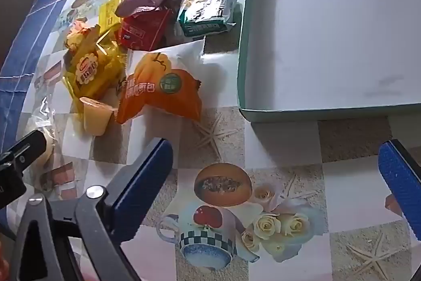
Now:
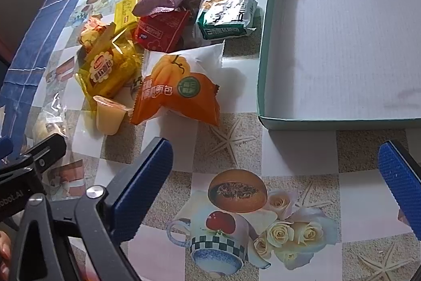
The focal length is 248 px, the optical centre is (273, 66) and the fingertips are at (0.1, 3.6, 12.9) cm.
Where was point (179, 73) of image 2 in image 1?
[161, 70]
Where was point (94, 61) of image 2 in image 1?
[79, 63]
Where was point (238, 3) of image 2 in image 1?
[217, 0]
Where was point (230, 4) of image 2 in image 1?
[209, 1]
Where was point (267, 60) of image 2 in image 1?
[247, 54]
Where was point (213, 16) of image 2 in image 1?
[194, 13]
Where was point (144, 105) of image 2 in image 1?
[128, 103]
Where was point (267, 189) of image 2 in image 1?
[251, 181]
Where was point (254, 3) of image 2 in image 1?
out of view
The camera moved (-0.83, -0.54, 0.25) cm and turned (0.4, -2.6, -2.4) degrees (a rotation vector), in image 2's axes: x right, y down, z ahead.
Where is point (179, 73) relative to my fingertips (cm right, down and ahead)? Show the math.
Match in image 1: (161, 70)
Lens distortion: small
With the camera's turn undone = (161, 70) rotated by (-0.4, 2.6, 2.4) degrees = (174, 67)
Shift in y = 67 - 73 = -6 px, too small to triangulate
Depth by eye ≈ 21.6 cm
Right of the camera ≈ -8.6 cm
Down from the camera ≈ 0.6 cm
From the fingertips = (right, down, depth) - fingertips = (-8.6, 0.6, 21.6) - (0.1, 3.6, 12.9) = (-8.7, -3.0, 8.7) cm
Is that point where the fingertips would close? no
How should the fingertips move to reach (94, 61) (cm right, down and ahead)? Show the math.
Match in image 1: (79, 63)
Lens distortion: too large to triangulate
Depth by eye ≈ 24.7 cm
Right of the camera ≈ -22.0 cm
Down from the camera ≈ -0.7 cm
From the fingertips = (right, down, depth) - fingertips = (-22.0, -0.7, 24.7) - (0.1, 3.6, 12.9) = (-22.1, -4.3, 11.8) cm
Is that point where the fingertips would close? no
